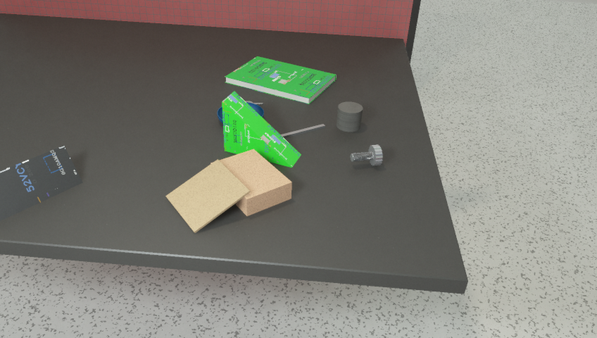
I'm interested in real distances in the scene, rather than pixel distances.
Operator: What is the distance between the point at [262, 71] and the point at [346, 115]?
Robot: 31.7 centimeters
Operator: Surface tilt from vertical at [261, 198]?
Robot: 0 degrees
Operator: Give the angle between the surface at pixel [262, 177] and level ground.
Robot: 0 degrees
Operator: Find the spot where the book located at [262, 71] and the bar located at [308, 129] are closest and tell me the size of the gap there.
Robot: 10.1 centimeters
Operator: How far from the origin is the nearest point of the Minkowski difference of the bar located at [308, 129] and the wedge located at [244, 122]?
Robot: 1.4 centimeters
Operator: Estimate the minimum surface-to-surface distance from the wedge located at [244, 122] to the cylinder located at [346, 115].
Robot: 12.9 centimeters
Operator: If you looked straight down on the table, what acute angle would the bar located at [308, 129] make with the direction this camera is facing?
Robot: 59 degrees
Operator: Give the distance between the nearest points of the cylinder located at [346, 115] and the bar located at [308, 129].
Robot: 2.5 centimeters
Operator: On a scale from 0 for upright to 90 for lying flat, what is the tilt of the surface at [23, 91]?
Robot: 90 degrees
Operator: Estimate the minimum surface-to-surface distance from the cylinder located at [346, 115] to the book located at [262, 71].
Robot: 9.8 centimeters
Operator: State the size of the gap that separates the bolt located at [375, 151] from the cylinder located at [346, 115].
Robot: 10.2 centimeters
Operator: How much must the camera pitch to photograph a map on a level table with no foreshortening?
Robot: 56 degrees
